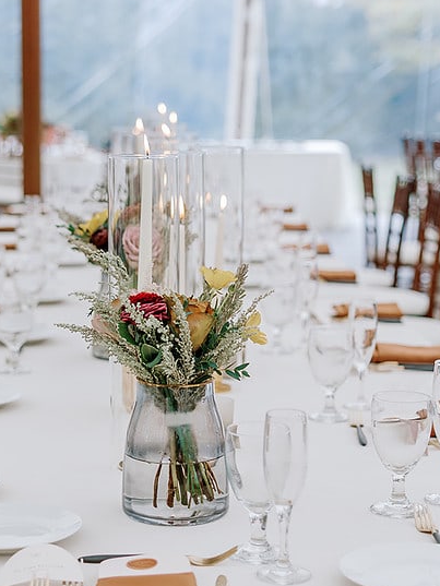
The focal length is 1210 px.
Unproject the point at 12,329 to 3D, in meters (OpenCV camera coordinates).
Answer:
(-0.44, 0.08, 2.57)

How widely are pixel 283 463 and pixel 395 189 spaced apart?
4.17 metres

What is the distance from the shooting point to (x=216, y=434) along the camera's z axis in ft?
5.93

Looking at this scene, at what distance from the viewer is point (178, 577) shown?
154cm

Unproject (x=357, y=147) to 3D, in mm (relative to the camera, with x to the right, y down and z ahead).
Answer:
(1354, -1432, 11929)

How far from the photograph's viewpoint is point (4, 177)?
818cm

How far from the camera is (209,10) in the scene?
37.7 feet

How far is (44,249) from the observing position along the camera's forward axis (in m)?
3.93

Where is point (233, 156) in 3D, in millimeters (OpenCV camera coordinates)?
(37, -386, 3405)

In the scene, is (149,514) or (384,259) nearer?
(149,514)

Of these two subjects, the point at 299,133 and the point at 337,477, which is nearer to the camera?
the point at 337,477

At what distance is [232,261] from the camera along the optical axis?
387 cm

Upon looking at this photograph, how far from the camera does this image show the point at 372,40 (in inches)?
459

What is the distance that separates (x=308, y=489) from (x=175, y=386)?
0.34 metres

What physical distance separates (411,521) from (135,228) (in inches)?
35.7

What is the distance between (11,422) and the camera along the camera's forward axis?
2273mm

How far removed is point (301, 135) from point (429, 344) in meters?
8.98

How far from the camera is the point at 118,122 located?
1176 centimetres

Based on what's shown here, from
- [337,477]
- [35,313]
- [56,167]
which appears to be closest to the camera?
[337,477]

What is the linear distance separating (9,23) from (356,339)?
9803 millimetres

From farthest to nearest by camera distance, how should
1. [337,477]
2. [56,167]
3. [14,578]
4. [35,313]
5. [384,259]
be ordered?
[56,167] → [384,259] → [35,313] → [337,477] → [14,578]

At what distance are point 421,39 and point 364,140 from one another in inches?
43.5

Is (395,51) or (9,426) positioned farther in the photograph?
(395,51)
